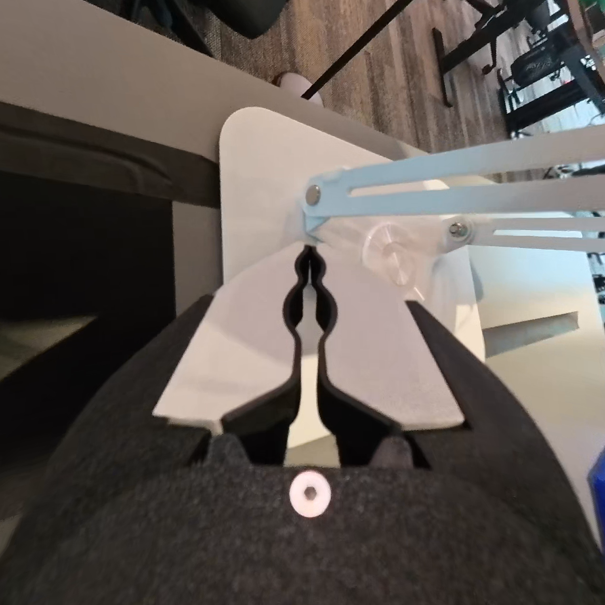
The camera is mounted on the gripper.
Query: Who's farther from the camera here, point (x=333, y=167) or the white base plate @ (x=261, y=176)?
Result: Point (x=333, y=167).
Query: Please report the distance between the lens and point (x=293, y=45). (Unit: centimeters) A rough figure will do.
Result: About 121 cm.
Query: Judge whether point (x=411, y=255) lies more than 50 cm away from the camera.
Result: No.
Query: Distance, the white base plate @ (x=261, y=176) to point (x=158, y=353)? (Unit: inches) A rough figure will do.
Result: About 4 in.
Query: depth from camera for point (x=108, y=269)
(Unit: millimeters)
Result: About 120 mm.
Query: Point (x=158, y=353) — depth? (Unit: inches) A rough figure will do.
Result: About 3 in.
